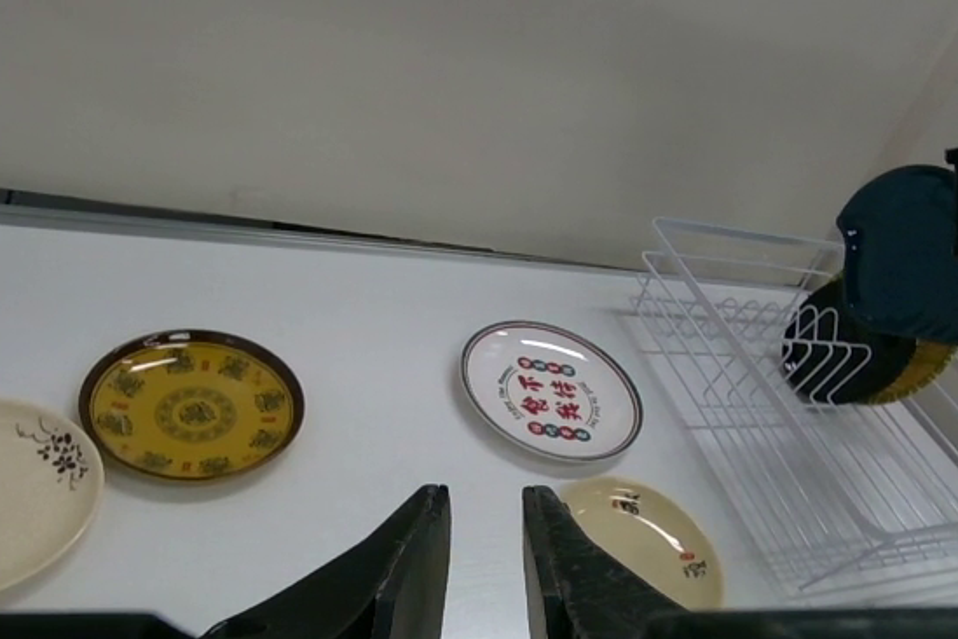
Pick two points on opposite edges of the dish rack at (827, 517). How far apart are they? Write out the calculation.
Physical size ≈ 43.0 cm
Edge pixels: (660, 238), (940, 572)
Size in the image = √((940 - 660)² + (572 - 238)²) = 436 px
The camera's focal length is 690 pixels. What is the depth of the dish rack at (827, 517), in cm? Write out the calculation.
Distance from the camera = focal length · physical size / size in the image = 690 · 43.0 / 436 = 68.1 cm
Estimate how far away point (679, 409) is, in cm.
68.9
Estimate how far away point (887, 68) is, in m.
0.794
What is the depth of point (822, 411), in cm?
77.5
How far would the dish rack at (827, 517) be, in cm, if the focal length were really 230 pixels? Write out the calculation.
Distance from the camera = focal length · physical size / size in the image = 230 · 43.0 / 436 = 22.7 cm
